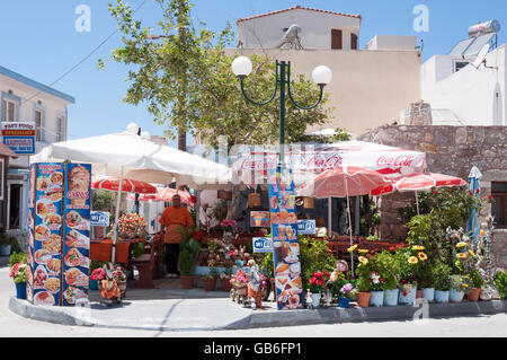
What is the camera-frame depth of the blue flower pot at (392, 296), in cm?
803.9
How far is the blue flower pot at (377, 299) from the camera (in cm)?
793.8
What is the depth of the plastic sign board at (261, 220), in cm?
880.5
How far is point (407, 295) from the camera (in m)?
8.16
